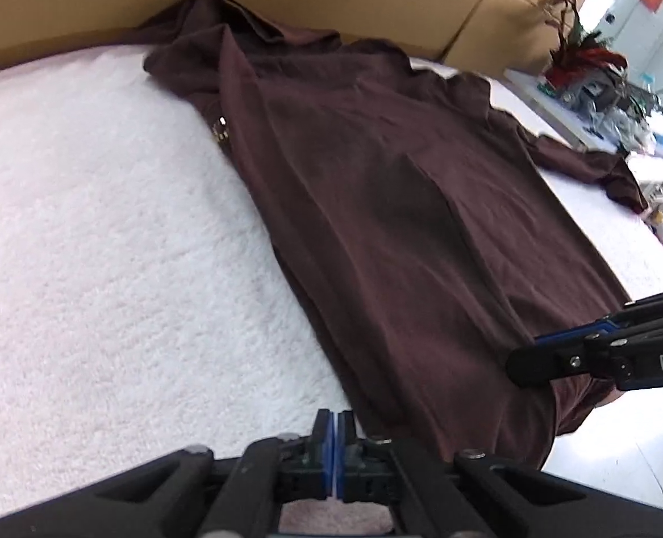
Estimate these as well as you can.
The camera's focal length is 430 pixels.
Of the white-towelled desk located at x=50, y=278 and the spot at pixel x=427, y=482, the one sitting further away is the white-towelled desk located at x=50, y=278.
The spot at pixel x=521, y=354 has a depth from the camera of 18.2 cm.
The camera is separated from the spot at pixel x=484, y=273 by 22.3 cm.
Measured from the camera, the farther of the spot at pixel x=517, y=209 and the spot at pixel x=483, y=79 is the spot at pixel x=483, y=79.
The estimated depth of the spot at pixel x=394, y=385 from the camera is 16.6 cm.
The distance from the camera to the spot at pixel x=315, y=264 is 20.0 cm.
